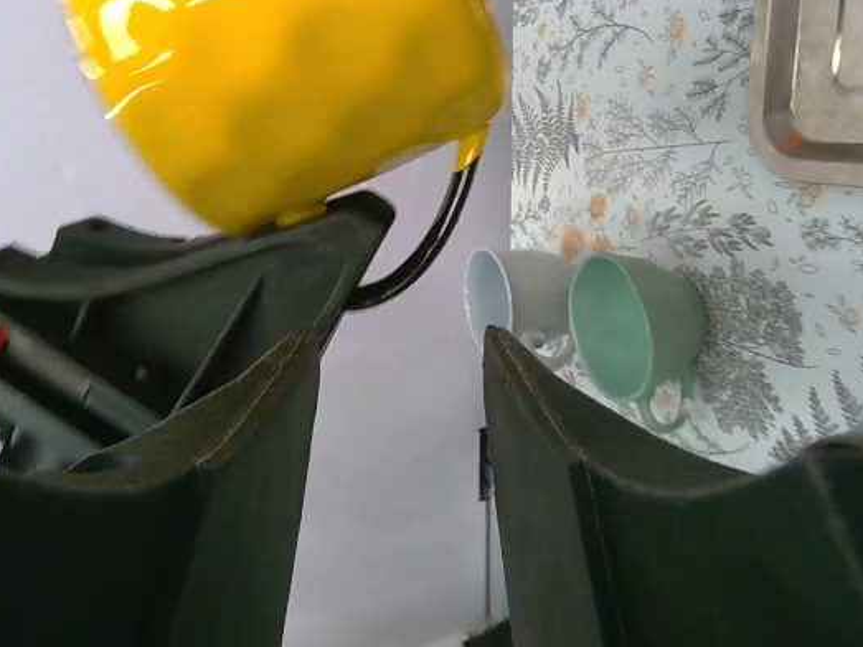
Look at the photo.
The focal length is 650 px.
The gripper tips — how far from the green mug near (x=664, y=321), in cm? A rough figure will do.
~27 cm

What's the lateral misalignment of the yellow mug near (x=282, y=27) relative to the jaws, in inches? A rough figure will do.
Left by 1 in

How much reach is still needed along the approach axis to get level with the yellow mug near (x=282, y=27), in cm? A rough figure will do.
~4 cm

